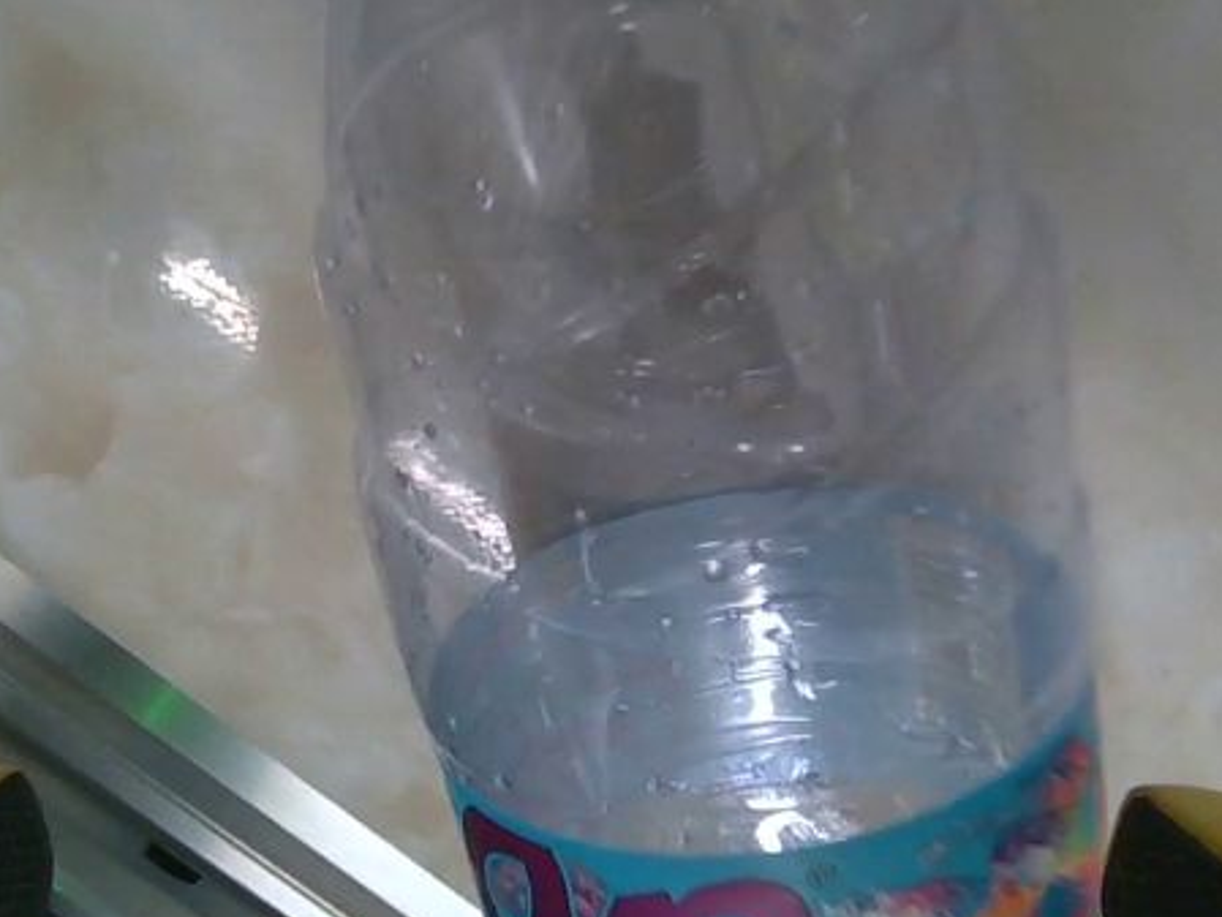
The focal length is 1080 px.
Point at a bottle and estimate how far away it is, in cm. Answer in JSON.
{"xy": [689, 259], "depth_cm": 13.3}
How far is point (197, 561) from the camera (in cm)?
15.7
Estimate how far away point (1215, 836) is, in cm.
7.9
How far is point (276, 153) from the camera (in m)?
0.14
